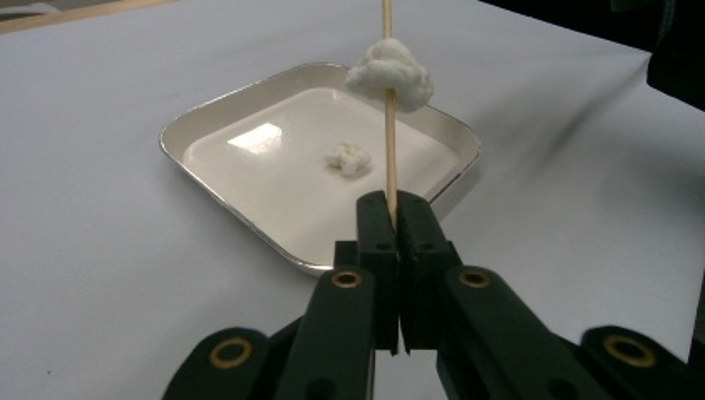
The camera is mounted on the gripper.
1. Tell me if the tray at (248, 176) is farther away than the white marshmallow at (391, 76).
yes
